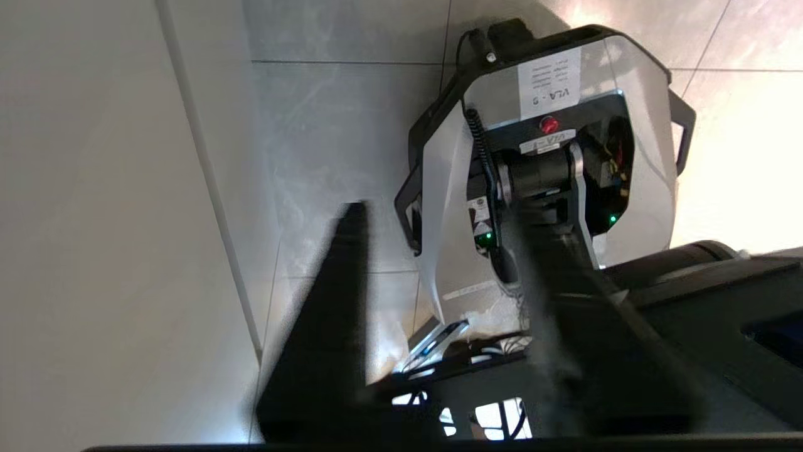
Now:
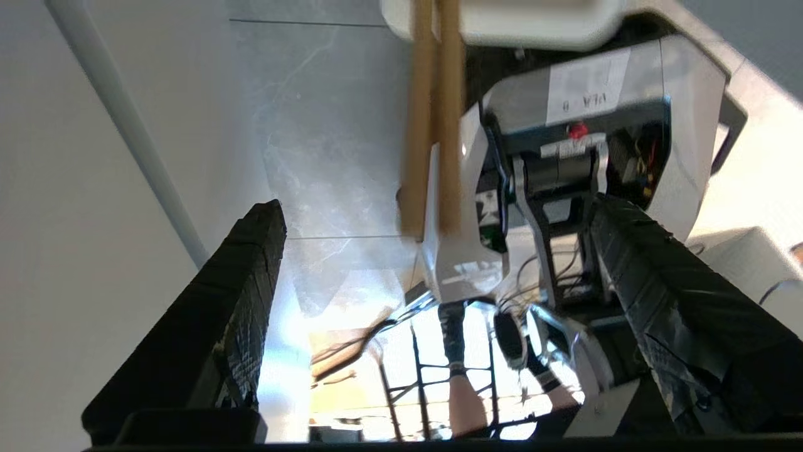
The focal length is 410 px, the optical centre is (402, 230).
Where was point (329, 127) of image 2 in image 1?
[331, 158]
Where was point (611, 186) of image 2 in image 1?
[590, 189]
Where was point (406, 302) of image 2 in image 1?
[410, 349]
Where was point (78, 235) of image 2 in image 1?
[134, 120]
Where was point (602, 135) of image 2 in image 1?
[573, 132]
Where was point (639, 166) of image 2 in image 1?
[612, 167]
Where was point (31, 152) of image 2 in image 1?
[113, 37]
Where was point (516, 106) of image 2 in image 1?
[493, 101]
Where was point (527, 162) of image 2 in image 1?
[510, 167]
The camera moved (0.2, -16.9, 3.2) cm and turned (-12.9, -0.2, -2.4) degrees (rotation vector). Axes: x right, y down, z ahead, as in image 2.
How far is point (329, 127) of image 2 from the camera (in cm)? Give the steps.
Same point in image 1: (331, 158)
Lens distortion: small
Without the rotation = (331, 158) rotated by (12.9, 0.2, 2.4) degrees = (333, 54)
Parallax in y = 54 - 127 = -73 px
Pixels from centre = 54 - 230 = -176 px
Depth = (focal length * move down - pixels from centre * move ahead) / parallax = (410 * (-16.9) - (-176) * 3.2) / (-73) = (-6929 - (-563.2)) / (-73) = -6365.8 / (-73) = 87.2 cm
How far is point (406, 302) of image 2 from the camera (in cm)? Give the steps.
Same point in image 1: (410, 349)
Lens distortion: small
Without the rotation = (410, 349) rotated by (12.9, 0.2, 2.4) degrees = (408, 254)
Parallax in y = 254 - 302 = -48 px
Pixels from centre = 254 - 230 = 24 px
Depth = (focal length * move down - pixels from centre * move ahead) / parallax = (410 * (-16.9) - 24 * 3.2) / (-48) = (-6929 - 76.8) / (-48) = -7005.8 / (-48) = 146.0 cm
